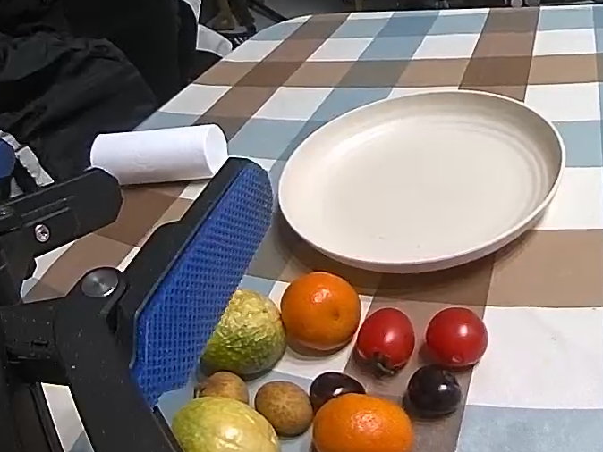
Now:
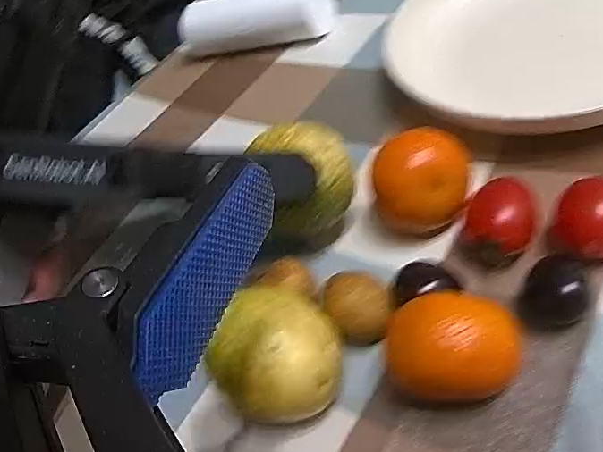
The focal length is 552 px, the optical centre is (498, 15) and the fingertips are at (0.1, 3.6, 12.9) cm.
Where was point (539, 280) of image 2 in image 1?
[418, 384]
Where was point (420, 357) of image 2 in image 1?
[342, 438]
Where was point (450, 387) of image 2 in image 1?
out of view
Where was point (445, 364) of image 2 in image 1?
[361, 442]
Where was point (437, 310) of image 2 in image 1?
[351, 404]
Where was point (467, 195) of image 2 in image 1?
[359, 321]
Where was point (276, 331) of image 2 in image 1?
[229, 427]
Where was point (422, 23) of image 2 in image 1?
[307, 174]
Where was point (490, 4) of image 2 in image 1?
[365, 158]
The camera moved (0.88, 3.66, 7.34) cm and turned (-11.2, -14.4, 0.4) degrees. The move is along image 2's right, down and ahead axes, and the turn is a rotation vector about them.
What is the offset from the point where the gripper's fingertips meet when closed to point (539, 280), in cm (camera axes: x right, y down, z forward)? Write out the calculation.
In image 1: (418, 384)
Lens distortion: too large to triangulate
Estimated depth ≈ 18.1 cm
Right of the camera ≈ 1.4 cm
Down from the camera ≈ 9.5 cm
Offset = (right, down, depth) − fingertips = (1.4, 9.5, 18.1) − (0.1, 3.6, 12.9) = (1.3, 5.9, 5.2) cm
Between the fingers? no
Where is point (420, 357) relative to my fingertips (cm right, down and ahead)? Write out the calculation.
In image 1: (342, 438)
Lens distortion: too large to triangulate
Estimated depth ≈ 14.4 cm
Right of the camera ≈ -2.4 cm
Down from the camera ≈ 10.5 cm
Offset = (right, down, depth) − fingertips = (-2.4, 10.5, 14.4) − (0.1, 3.6, 12.9) = (-2.5, 6.9, 1.5) cm
Between the fingers? no
